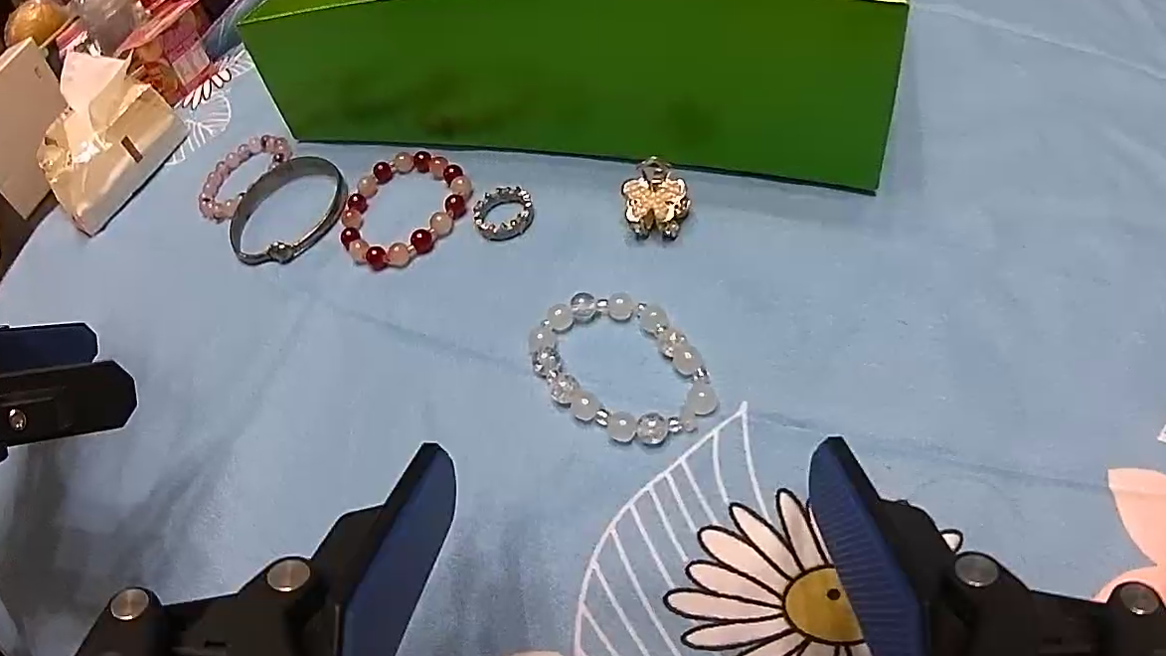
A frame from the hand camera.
Side to side, the width of the metal charm near (653, 199) is about 0.023 m.
The Euclidean distance from the metal charm near (653, 199) to the green box near (565, 6) measures 0.068 m.
